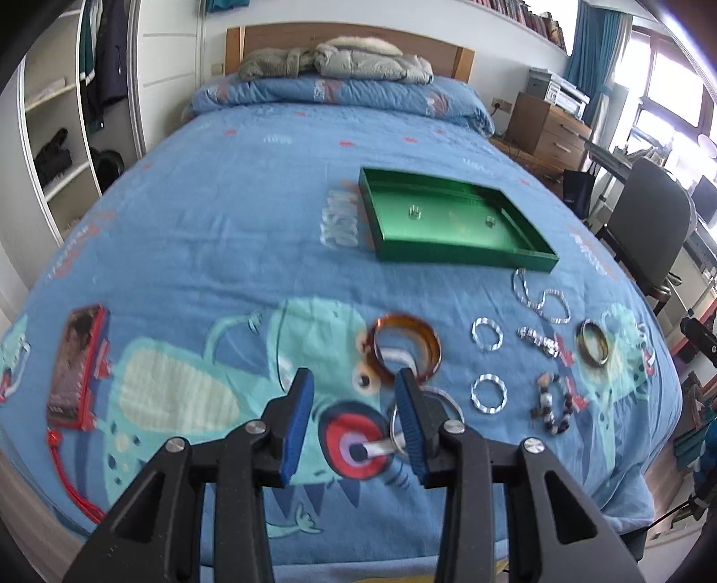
(1) How far does the spot at pixel (409, 306) lie from the point of view of this shot, in cm? Answer in JSON.
Solution: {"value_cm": 29.2}
(2) I need to know if the spot at pixel (455, 461) is closer than 10 centimeters to the camera. Answer in JSON.
Solution: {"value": true}
(3) Can you tell how far the spot at pixel (507, 244) is from the camera, in cm? Answer in JSON.
Solution: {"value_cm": 40.0}
(4) Tell me how far into the scene the spot at pixel (490, 251) sits, measured from the camera. [cm] Answer in JSON.
Solution: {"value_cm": 32.5}
(5) Could you estimate how far the spot at pixel (308, 345) is from the camera, in cm? Answer in JSON.
Solution: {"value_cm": 25.0}
(6) The spot at pixel (342, 123) is how far from the camera, in cm? Answer in JSON.
Solution: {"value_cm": 78.4}
(7) Depth reading at the spot at pixel (404, 334), in cm? Answer in JSON.
Solution: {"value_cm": 27.3}
